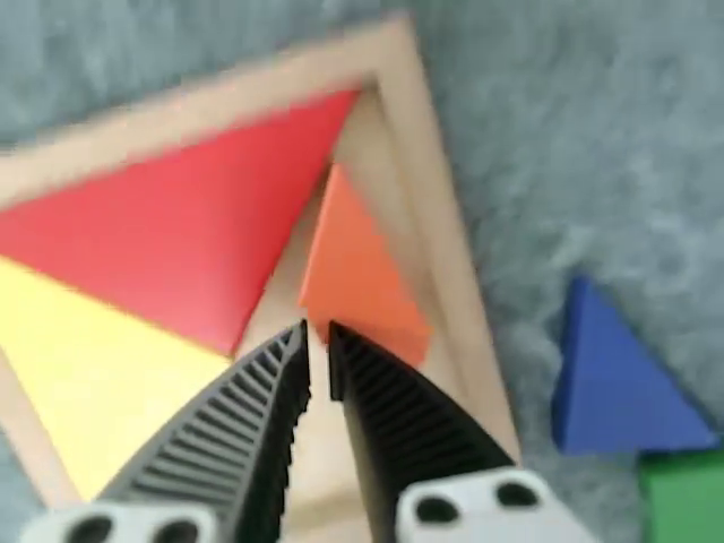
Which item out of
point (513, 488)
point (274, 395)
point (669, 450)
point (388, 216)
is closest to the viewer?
point (513, 488)

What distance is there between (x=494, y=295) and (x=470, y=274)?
0.01 m

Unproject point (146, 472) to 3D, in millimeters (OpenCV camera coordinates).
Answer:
(-33, 31, 81)

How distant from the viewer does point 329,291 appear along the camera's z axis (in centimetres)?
12.3

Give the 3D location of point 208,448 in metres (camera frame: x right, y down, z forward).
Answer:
(-0.025, 0.029, 0.085)

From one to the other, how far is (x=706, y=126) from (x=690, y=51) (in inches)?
0.74

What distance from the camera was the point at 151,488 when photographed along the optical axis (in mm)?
77

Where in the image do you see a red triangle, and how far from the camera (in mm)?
(182, 232), 116 mm

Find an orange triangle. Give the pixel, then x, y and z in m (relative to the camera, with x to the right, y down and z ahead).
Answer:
(360, 277), at (0.000, 0.001, 0.123)

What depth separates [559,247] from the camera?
13.3 cm

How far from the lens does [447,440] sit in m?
0.09

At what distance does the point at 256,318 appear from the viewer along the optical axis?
0.420ft

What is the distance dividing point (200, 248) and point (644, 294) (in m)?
0.12

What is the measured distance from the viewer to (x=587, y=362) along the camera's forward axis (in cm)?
13.3

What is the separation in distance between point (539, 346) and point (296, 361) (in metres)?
0.07

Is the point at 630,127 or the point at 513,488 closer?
the point at 513,488

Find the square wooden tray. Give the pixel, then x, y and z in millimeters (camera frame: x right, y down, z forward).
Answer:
(421,170), at (14, -24, 118)

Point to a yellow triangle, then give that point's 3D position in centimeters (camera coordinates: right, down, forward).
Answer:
[103,379], at (-6.1, 2.6, 12.3)

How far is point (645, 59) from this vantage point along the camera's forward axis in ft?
0.40

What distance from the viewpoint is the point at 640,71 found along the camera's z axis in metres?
0.12
